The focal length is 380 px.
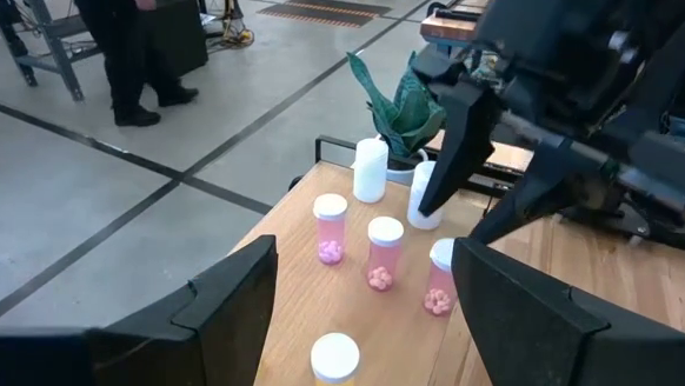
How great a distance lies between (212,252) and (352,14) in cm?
392.4

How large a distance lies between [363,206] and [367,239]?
0.05 metres

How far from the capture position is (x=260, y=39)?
12.561 ft

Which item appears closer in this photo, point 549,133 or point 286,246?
point 549,133

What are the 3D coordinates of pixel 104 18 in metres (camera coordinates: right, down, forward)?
(-1.294, -0.949, 2.022)

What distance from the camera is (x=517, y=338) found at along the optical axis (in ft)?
0.26

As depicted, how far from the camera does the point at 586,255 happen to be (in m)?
0.54

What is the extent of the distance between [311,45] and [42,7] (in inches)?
83.22

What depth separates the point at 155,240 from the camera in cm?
167.0

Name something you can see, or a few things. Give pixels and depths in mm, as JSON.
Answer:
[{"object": "table", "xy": [71, 27], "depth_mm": 2642}]

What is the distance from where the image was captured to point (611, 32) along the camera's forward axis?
0.19m

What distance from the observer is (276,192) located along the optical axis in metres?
1.94

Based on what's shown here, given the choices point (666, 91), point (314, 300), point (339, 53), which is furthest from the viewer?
point (339, 53)

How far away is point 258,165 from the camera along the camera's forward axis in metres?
2.12

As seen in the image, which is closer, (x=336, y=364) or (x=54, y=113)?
(x=336, y=364)

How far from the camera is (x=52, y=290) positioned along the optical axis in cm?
145.7

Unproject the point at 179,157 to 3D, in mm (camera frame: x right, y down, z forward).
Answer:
(-943, -208, 2186)

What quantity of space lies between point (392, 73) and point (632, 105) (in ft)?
10.07
